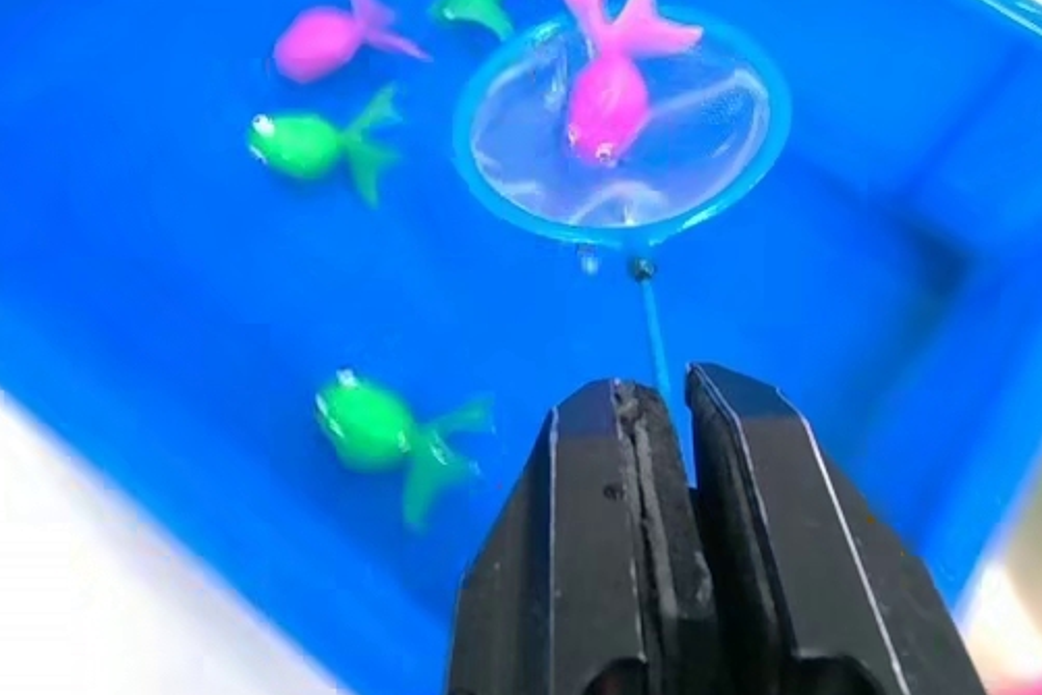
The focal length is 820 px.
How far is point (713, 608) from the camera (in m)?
0.062
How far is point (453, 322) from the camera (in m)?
0.201
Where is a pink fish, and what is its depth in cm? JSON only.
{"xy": [322, 36], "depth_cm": 23.1}
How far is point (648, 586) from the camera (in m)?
0.063
